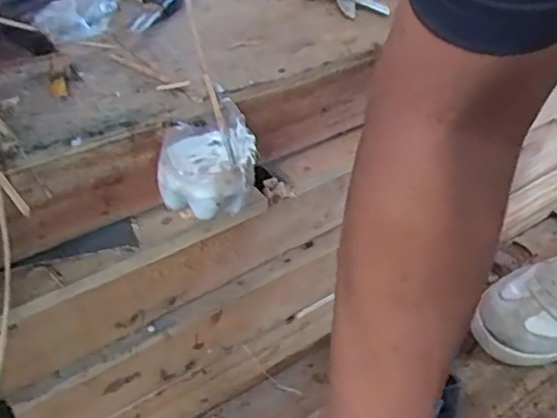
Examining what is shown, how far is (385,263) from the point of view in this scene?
26.1 centimetres

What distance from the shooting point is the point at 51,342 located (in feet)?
1.149

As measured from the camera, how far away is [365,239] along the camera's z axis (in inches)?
10.52

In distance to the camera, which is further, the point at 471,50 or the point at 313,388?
the point at 313,388

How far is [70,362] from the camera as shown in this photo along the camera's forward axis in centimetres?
36.9

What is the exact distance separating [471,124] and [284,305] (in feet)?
0.882

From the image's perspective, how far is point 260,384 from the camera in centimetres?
54.1

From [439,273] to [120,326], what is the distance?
0.707 feet

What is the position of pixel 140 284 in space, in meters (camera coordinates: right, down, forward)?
(-0.087, 0.048, 0.373)

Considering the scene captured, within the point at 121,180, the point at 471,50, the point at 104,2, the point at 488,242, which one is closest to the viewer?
the point at 471,50

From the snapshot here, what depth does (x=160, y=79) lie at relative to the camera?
36.3 cm

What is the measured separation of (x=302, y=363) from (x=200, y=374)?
135 millimetres

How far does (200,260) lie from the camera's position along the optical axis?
0.394 meters

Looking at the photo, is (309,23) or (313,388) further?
(313,388)

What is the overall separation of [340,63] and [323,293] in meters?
0.192

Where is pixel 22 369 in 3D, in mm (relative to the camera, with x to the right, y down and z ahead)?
(-151, 94, 347)

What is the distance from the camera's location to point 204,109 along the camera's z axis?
1.162 feet

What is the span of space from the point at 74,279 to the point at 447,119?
0.223 meters

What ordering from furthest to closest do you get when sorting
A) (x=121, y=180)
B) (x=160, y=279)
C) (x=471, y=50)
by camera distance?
(x=160, y=279) → (x=121, y=180) → (x=471, y=50)

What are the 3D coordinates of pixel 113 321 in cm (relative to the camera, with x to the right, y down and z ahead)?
(-10.5, 7.2, 37.6)

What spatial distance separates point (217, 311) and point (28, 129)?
0.177m

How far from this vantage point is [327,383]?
0.559 metres

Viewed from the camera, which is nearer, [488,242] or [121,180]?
[488,242]
